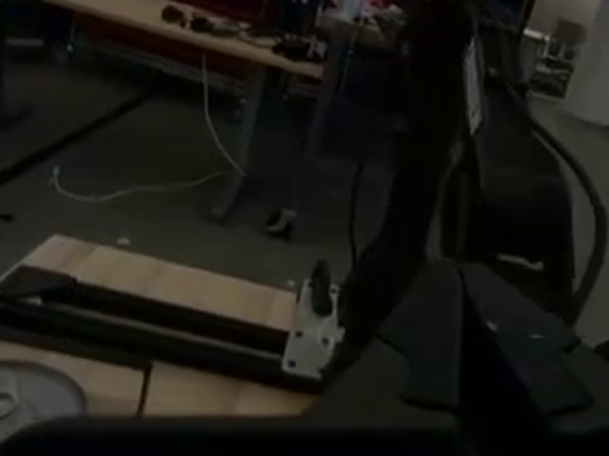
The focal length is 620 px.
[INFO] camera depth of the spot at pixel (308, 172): 3.51 metres
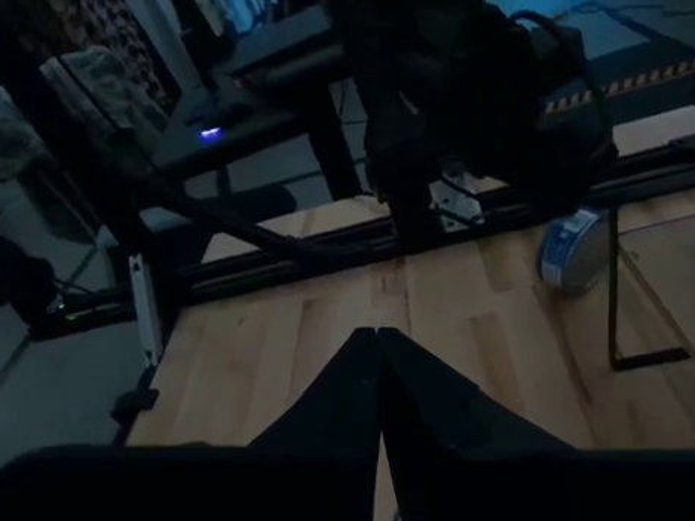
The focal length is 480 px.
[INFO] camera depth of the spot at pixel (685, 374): 0.40 metres
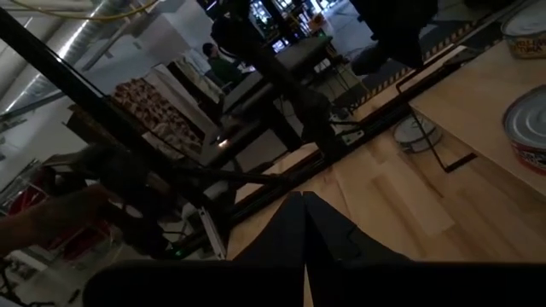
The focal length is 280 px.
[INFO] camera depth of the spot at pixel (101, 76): 4.50 metres
